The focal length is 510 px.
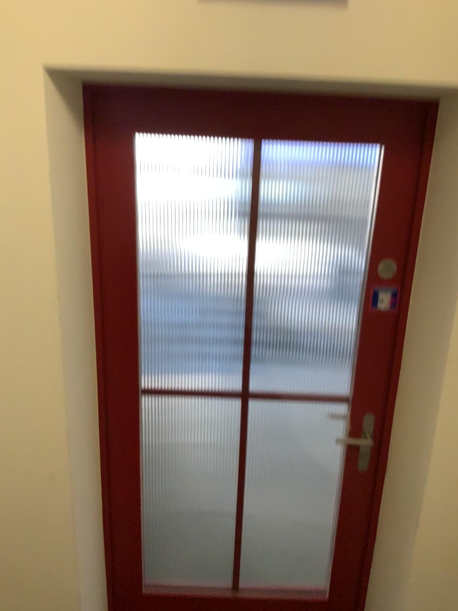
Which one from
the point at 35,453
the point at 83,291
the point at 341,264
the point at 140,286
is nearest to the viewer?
the point at 35,453

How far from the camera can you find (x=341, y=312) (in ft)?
9.64

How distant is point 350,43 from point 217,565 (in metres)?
2.32

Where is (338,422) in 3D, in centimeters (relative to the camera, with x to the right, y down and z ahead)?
(41, 44, 192)

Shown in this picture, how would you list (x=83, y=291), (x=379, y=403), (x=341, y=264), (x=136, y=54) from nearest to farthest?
(x=136, y=54) < (x=83, y=291) < (x=379, y=403) < (x=341, y=264)

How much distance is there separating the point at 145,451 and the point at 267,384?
1044 millimetres

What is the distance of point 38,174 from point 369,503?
1607mm

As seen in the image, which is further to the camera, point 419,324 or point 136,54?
point 419,324

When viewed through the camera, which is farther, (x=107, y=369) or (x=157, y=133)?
(x=107, y=369)

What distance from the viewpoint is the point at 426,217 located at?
151 cm

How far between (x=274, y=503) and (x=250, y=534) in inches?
9.2

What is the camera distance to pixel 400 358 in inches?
68.3

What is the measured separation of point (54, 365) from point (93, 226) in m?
0.47

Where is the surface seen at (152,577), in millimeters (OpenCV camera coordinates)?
(-368, 1302, 2443)

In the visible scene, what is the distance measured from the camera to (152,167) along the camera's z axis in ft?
5.22

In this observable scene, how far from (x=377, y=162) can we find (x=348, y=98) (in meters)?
0.21

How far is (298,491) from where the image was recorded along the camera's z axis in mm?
2854

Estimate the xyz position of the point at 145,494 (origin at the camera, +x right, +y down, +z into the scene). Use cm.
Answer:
(-49, 111, 299)

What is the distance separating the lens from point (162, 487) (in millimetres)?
3047

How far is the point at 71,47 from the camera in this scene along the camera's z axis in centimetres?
115

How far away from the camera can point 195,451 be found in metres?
3.30

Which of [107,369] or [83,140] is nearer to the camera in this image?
[83,140]

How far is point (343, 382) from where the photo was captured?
9.54 feet
